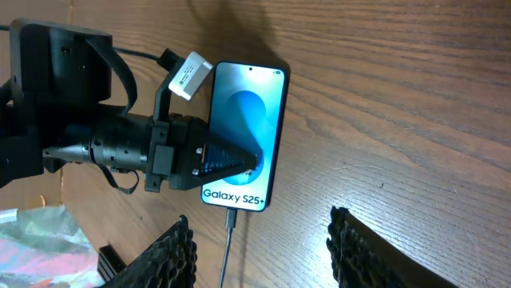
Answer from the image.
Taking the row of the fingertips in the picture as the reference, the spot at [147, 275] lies below it.
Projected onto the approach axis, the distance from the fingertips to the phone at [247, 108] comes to 19.6 cm.
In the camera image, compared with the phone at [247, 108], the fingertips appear lower.
